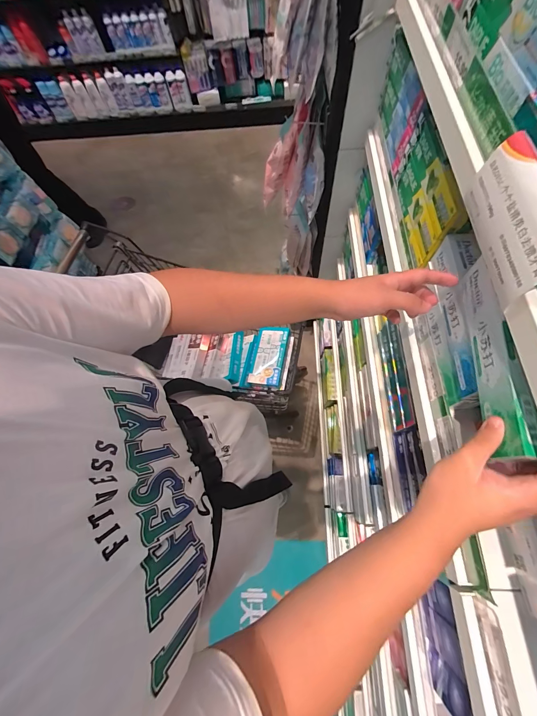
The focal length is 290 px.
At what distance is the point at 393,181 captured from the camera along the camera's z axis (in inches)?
22.48

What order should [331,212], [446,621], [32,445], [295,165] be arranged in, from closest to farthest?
[32,445], [446,621], [295,165], [331,212]

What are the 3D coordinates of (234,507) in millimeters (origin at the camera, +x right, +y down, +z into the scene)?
(-44, 194, 374)

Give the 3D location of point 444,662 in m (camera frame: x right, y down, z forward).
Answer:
(0.276, 0.476, 0.452)

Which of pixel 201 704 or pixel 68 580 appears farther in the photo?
pixel 201 704

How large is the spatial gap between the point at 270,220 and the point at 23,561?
2.044m

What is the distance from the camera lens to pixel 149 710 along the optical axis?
18.5 centimetres

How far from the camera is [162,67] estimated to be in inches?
79.30

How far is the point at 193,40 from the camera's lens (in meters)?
1.904

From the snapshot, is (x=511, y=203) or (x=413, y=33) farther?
(x=413, y=33)

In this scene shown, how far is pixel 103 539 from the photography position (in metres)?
0.211

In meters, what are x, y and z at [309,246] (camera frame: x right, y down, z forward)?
(0.152, -0.416, 1.063)

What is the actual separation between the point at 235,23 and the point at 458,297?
2.607m

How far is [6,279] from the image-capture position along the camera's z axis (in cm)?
24.7

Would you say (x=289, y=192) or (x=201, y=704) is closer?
(x=201, y=704)

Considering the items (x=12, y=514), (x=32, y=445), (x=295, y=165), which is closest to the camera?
(x=12, y=514)

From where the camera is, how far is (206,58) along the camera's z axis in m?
2.002

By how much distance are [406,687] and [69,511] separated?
30.76 inches

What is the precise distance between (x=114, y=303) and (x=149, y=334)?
0.065 meters

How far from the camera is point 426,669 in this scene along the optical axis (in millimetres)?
495

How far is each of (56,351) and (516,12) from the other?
0.555m

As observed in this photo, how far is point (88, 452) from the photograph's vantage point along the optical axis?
0.229 meters

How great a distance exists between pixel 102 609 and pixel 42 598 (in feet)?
0.124
